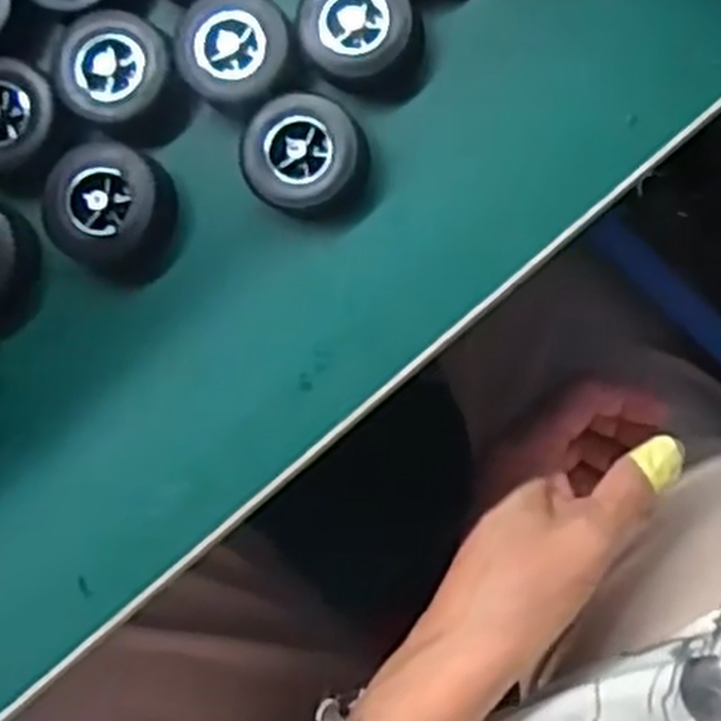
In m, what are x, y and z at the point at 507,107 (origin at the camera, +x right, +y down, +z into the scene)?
(0.048, -0.082, 0.304)

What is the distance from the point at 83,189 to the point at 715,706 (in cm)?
31.2

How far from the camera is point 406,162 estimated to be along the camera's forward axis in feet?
1.01

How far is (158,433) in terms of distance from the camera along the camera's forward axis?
32.4 cm

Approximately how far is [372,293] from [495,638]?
6.07 inches

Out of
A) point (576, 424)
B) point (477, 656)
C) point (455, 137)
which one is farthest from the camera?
point (576, 424)

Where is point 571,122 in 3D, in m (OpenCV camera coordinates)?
(0.068, -0.077, 0.300)

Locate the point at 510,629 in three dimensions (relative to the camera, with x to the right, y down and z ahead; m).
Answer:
(0.060, 0.103, 0.381)

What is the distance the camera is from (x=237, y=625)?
1.711ft

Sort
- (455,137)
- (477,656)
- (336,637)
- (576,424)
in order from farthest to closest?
(336,637), (576,424), (477,656), (455,137)

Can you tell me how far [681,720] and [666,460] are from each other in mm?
103

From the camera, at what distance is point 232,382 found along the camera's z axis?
0.32 m

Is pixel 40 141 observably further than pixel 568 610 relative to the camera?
No

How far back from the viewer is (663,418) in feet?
1.48

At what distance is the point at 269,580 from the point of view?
0.53 meters

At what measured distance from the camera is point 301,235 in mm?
312

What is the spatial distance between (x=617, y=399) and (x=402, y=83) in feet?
0.65

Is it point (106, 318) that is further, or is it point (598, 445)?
point (598, 445)

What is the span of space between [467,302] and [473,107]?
0.209 ft

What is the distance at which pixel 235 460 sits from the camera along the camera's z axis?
1.034ft

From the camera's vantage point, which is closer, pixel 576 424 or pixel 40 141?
pixel 40 141

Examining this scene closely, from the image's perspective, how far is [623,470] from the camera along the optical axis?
0.41 meters

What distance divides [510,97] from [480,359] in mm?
246
